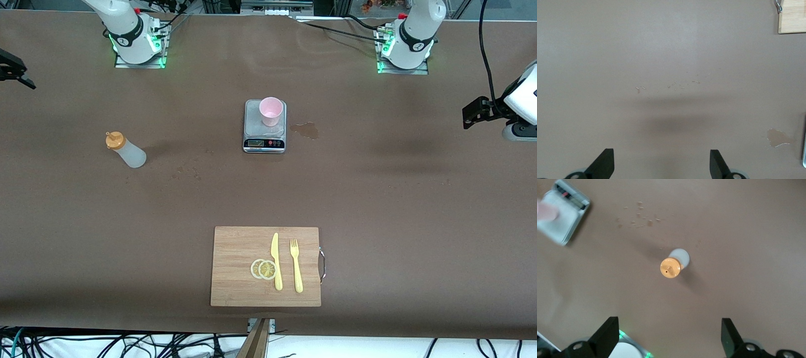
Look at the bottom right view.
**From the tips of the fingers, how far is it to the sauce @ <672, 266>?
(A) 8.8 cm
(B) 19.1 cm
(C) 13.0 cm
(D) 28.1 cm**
D

